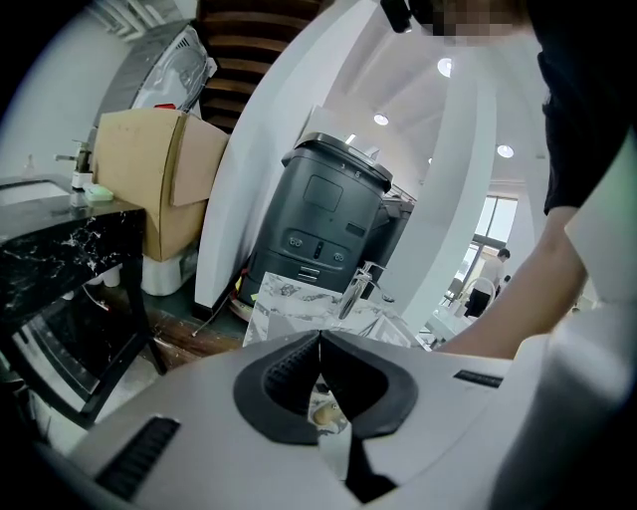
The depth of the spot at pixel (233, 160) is 0.461 meters.
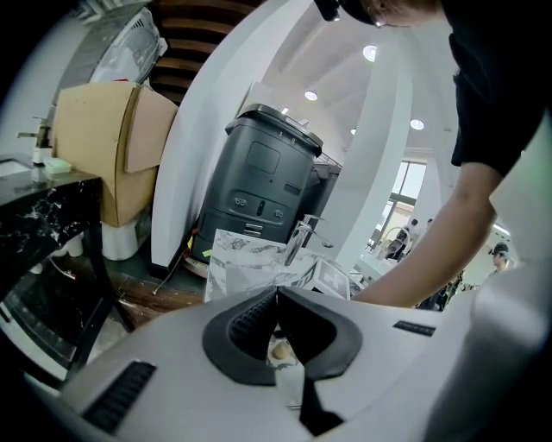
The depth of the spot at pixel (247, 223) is 0.692 meters.
